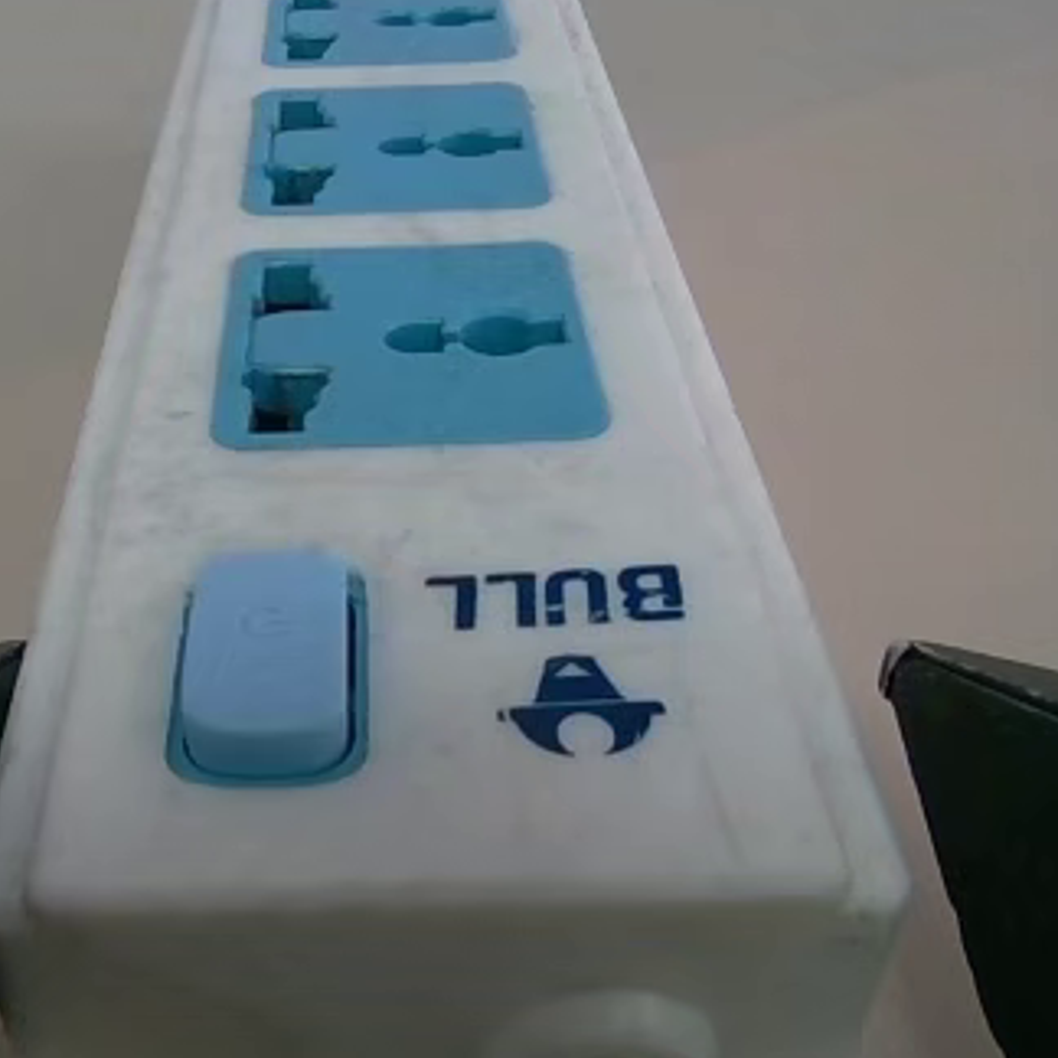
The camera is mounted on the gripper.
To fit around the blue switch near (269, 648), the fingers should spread one centimetre.
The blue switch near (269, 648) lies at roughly eight centimetres from the camera.
